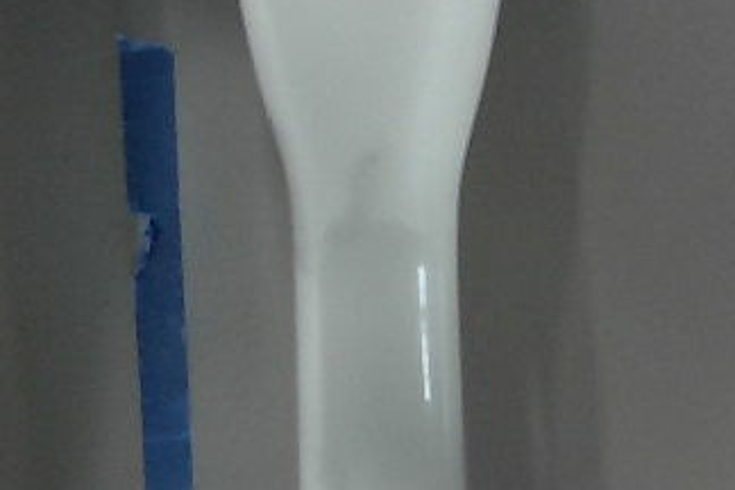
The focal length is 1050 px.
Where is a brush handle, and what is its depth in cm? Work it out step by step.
Location: (382, 477)
Edge pixels: (300, 469), (461, 466)
Apparent span = √((461 - 300)² + (469 - 466)²) = 161 px
Physical span ≈ 2.4 cm
Distance = focal length × physical span / apparent span = 1050 × 2.4 / 161 = 15.7 cm
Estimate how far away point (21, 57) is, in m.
0.194
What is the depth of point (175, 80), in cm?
19.5
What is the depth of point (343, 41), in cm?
14.0
